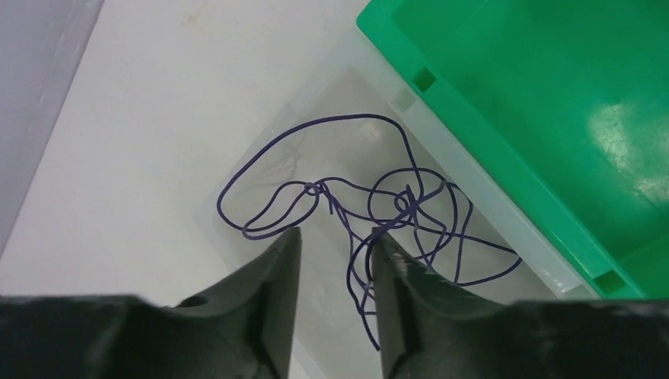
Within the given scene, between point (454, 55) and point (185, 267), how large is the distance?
0.863ft

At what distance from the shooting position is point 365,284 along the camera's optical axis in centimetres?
22.3

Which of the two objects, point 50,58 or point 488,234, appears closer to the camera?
point 488,234

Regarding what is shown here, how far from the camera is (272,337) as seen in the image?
8.4 cm

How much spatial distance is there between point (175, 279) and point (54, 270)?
0.186 metres

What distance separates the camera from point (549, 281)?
116mm

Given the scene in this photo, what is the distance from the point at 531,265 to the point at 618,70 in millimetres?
110

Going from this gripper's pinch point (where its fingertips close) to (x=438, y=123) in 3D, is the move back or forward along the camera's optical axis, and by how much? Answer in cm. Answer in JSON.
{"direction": "back", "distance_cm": 2.8}

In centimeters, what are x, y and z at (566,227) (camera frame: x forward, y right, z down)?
(10.8, 7.2, 1.2)

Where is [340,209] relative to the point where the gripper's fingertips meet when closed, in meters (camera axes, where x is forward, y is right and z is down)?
(0.072, 0.002, -0.006)

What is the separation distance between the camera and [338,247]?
0.746 ft

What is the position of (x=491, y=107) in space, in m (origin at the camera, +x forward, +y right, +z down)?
(0.179, 0.079, -0.043)

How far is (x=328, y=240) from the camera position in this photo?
230mm

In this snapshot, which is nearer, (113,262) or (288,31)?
(288,31)

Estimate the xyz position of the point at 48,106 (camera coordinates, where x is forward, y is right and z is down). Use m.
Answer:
(0.328, -0.283, -0.082)

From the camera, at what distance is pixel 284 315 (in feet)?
0.332

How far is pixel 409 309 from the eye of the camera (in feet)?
0.224

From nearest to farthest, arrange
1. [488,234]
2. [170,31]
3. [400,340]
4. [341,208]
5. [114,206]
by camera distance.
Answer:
[400,340] < [488,234] < [341,208] < [170,31] < [114,206]

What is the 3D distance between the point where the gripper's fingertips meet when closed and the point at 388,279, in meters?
0.057

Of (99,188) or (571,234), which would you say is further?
(99,188)

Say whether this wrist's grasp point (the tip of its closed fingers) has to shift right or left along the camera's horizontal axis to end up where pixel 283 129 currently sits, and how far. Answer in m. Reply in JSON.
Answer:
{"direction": "left", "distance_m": 0.036}

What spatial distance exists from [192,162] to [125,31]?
12.2 cm

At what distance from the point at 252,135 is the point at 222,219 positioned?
7.2 centimetres

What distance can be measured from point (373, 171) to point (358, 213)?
29 millimetres

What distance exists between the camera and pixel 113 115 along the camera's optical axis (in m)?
0.297

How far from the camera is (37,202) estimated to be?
364 mm

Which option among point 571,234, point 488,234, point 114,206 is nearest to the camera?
point 571,234
